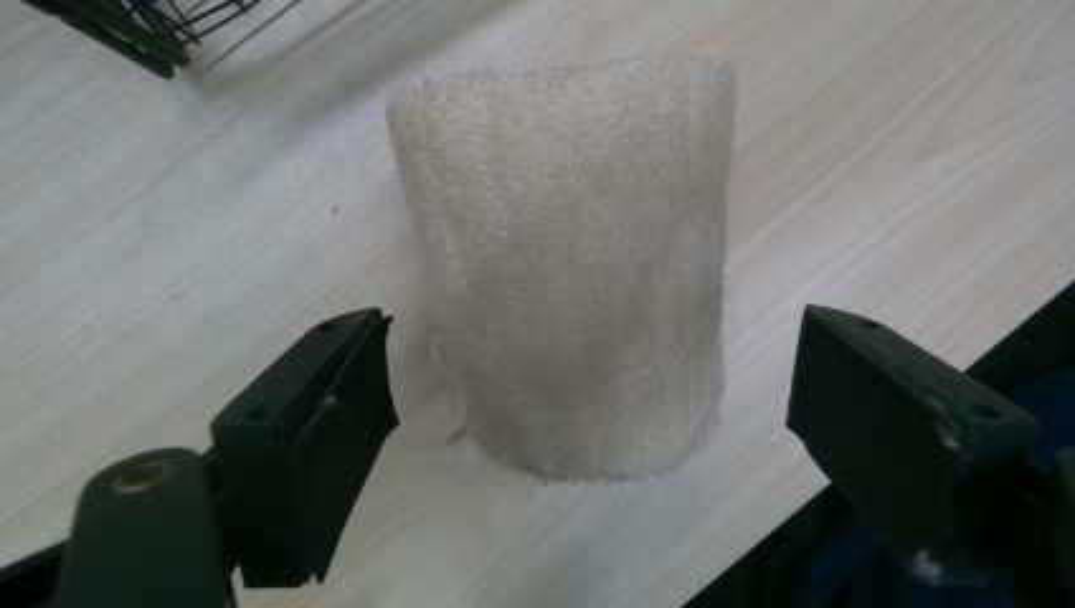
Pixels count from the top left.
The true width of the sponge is 0.05 m.
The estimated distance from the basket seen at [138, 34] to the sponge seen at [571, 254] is 0.09 m.
